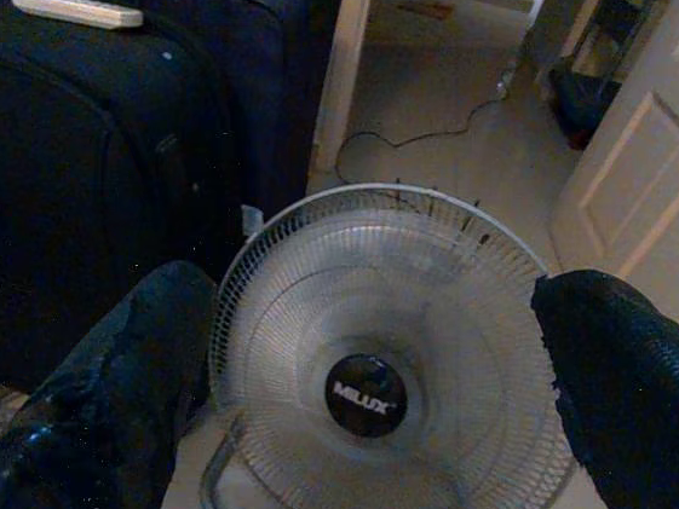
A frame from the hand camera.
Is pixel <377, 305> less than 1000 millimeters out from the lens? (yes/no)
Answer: Yes
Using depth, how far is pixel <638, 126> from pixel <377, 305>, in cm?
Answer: 88.8
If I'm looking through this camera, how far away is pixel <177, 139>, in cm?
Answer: 50.3
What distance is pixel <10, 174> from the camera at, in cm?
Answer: 46.3
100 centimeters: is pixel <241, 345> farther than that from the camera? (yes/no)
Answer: No
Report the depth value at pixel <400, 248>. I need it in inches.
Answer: 19.2
